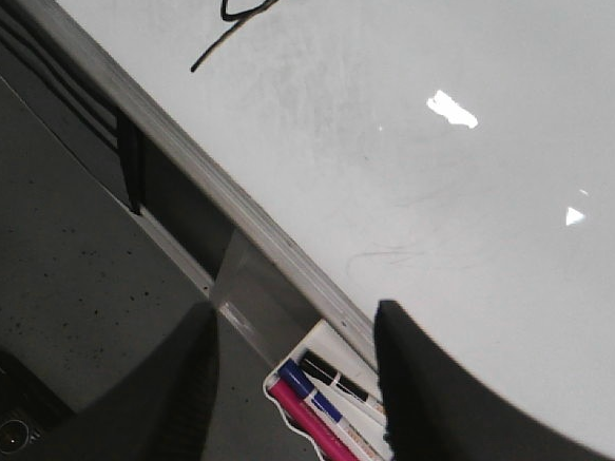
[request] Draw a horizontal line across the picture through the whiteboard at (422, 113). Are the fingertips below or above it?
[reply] below
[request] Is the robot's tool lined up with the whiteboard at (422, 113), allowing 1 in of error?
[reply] no
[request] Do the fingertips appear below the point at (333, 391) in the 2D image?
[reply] no
